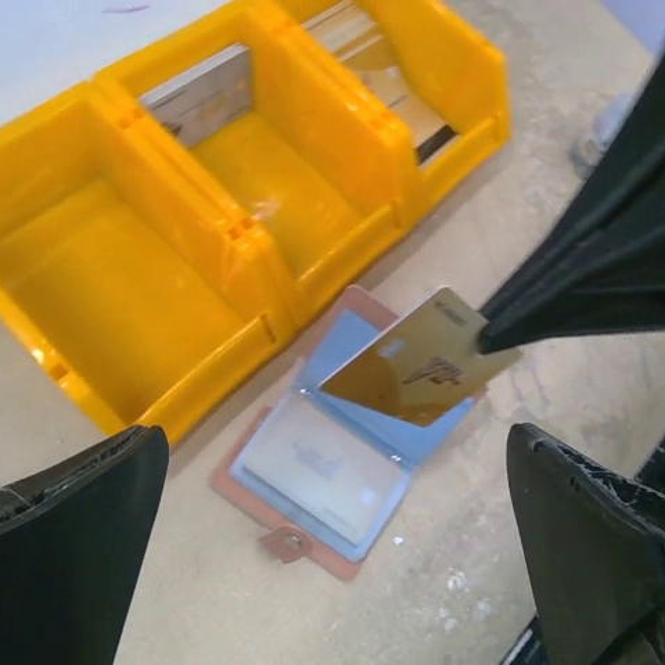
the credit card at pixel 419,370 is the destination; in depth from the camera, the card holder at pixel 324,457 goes closer
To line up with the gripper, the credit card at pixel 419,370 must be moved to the left in this image.
